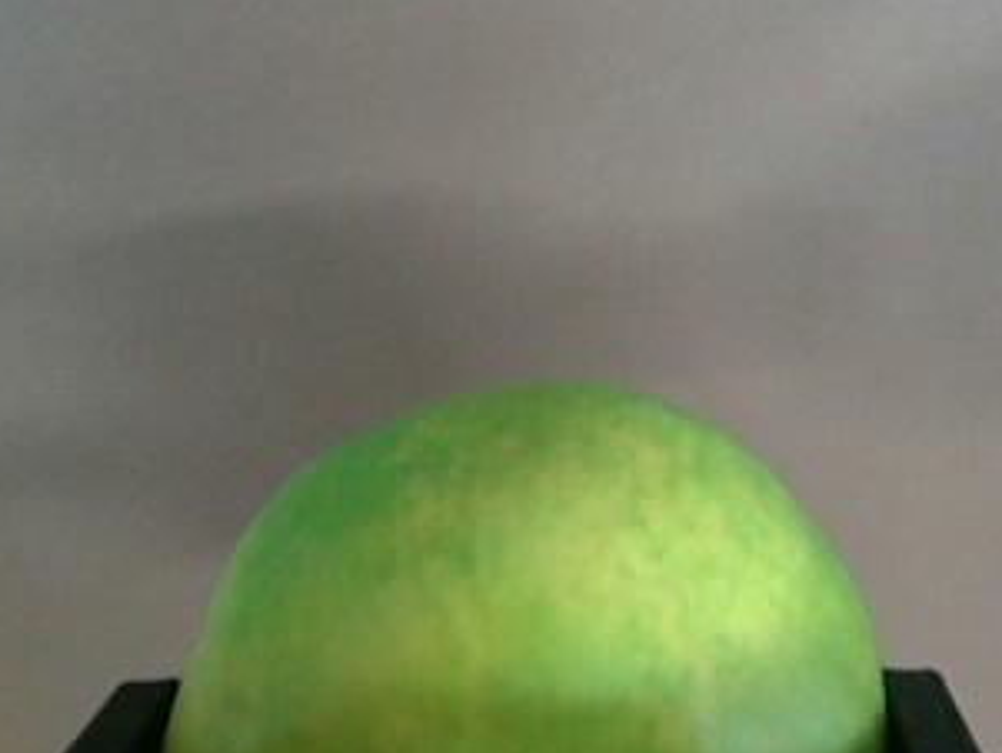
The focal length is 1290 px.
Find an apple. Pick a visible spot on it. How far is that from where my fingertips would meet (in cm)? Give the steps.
Where the fingertips would meet: pixel (532, 708), depth ≈ 16.4 cm
Apple: pixel (524, 741), depth ≈ 11.8 cm
Ahead = object depth - fingertip depth = 11.8 - 16.4 = -4.6 cm
Right of the fingertips ≈ 0.2 cm
Down from the fingertips ≈ -1.4 cm
Total distance = √(ahead² + right² + down²) = √((-4.6)² + 0.2² + (-1.4)²) = 4.8 cm
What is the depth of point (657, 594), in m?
0.12
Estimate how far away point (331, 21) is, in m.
0.26
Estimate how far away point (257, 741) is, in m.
0.12
